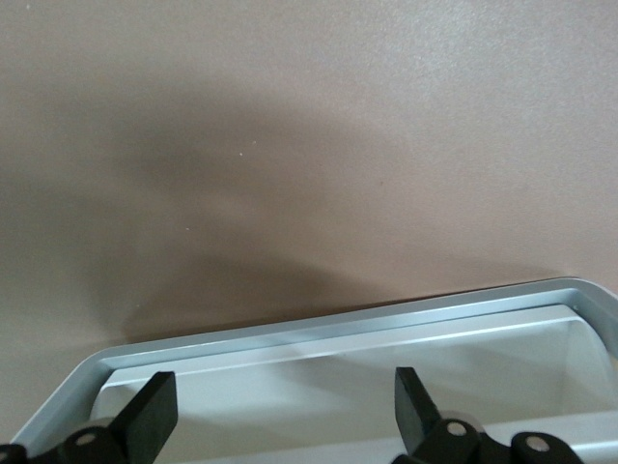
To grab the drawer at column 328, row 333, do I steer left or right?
right
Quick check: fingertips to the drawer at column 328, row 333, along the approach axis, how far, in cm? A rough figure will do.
3
